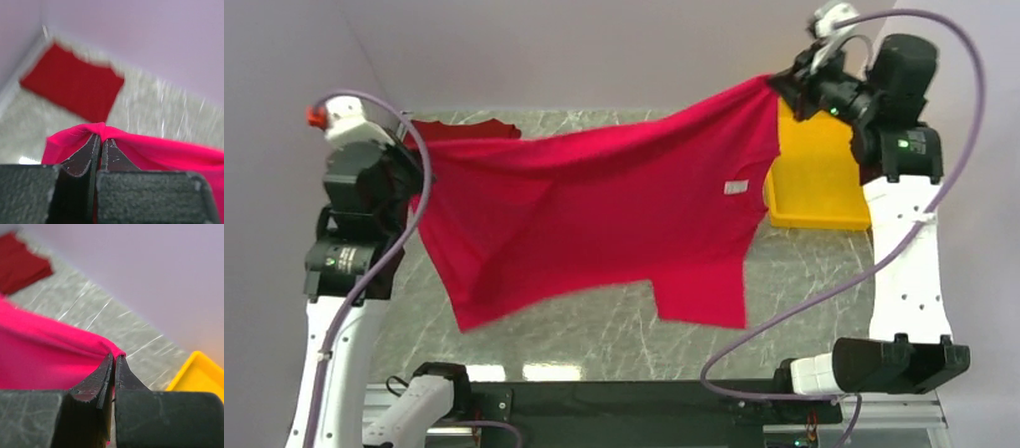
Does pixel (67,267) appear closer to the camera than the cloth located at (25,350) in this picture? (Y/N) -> N
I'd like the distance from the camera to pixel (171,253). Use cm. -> 46.1
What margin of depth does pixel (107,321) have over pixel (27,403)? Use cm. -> 64.1
